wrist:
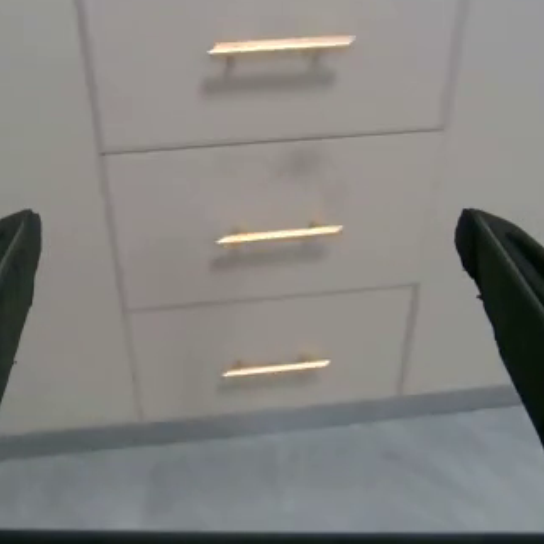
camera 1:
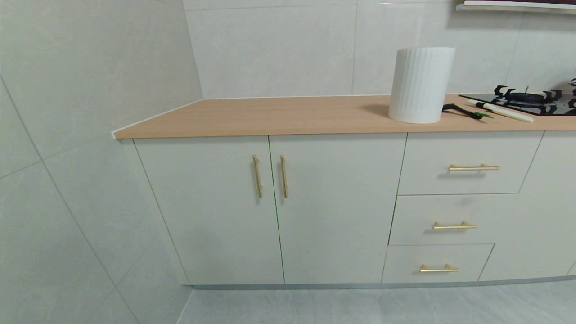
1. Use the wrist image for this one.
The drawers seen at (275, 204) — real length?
It's 16.1 inches long.
